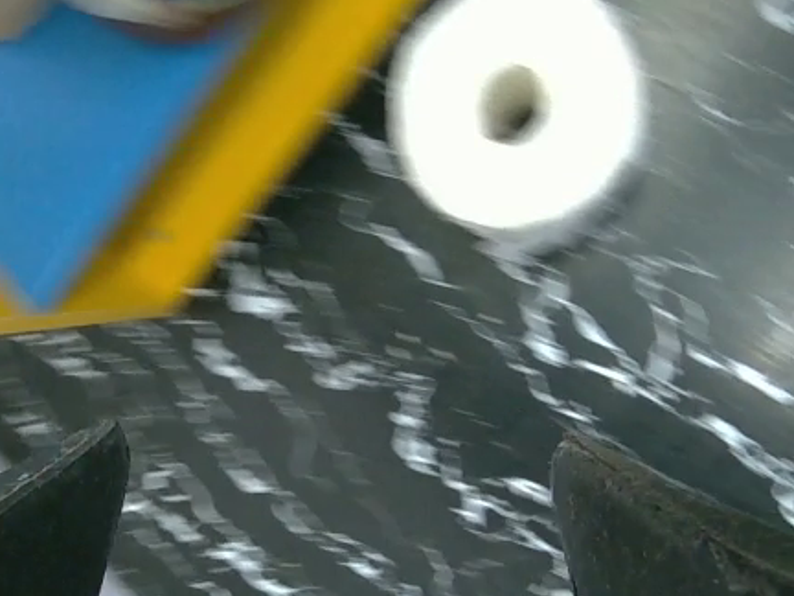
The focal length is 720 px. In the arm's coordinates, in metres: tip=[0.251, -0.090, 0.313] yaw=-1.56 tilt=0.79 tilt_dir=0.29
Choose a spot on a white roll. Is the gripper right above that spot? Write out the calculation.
White roll: at (513, 109)
Going straight down, the gripper lands at: (484, 331)
Gap right in the image ≈ 0.020 m
Gap up in the image ≈ 0.112 m
Image right, in the arm's axes = (cos(yaw), sin(yaw)) = (cos(-1.56), sin(-1.56)) = (0.011, -1.000)
Image up, in the arm's axes = (-sin(yaw), cos(yaw)) = (1.000, 0.011)
Move = gap right × image right + gap up × image up = 0.020 × (0.011, -1.000) + 0.112 × (1.000, 0.011) = (0.112, -0.019) m
Goal = tip + move = (0.251, -0.090) + (0.112, -0.019) = (0.363, -0.109) m
Length of the move = √(0.112² + (-0.019)²) = 0.114 m
Lined up (within 0.02 m)? 0.114 ≥ 0.02, so no
